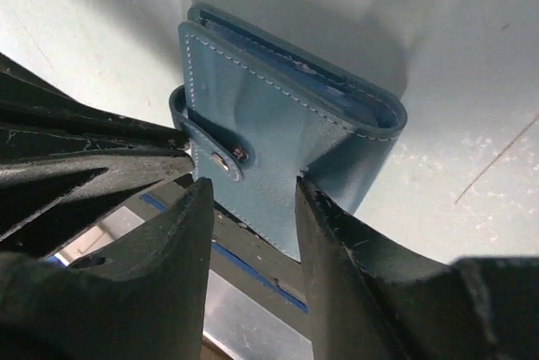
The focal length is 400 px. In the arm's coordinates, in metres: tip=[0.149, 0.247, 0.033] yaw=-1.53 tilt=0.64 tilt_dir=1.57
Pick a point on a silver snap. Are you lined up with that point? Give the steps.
Silver snap: pixel (215, 156)
Spot straight below the gripper: (264, 172)
Gap right in the picture ≈ -0.021 m
Gap up in the picture ≈ -0.003 m
Picture right, in the arm's axes = (cos(yaw), sin(yaw)) = (cos(-1.53), sin(-1.53)) = (0.041, -0.999)
Picture up, in the arm's axes = (-sin(yaw), cos(yaw)) = (0.999, 0.041)
Move = gap right * picture right + gap up * picture up = -0.021 * (0.041, -0.999) + (-0.003) * (0.999, 0.041) = (-0.004, 0.021) m
Target = tip + move = (0.149, 0.247) + (-0.004, 0.021) = (0.145, 0.268) m
Length of the move = sqrt((-0.004)^2 + 0.021^2) = 0.021 m
Lined up (within 0.02 m)? 0.021 >= 0.02, so no
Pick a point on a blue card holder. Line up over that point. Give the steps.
Blue card holder: pixel (281, 118)
Spot straight below the gripper: (264, 172)
Gap right in the picture ≈ 0.006 m
Gap up in the picture ≈ 0.032 m
Picture right, in the arm's axes = (cos(yaw), sin(yaw)) = (cos(-1.53), sin(-1.53)) = (0.041, -0.999)
Picture up, in the arm's axes = (-sin(yaw), cos(yaw)) = (0.999, 0.041)
Move = gap right * picture right + gap up * picture up = 0.006 * (0.041, -0.999) + 0.032 * (0.999, 0.041) = (0.032, -0.005) m
Target = tip + move = (0.149, 0.247) + (0.032, -0.005) = (0.181, 0.242) m
Length of the move = sqrt(0.032^2 + (-0.005)^2) = 0.032 m
Lined up before moving (within 0.02 m)? 0.032 >= 0.02, so no
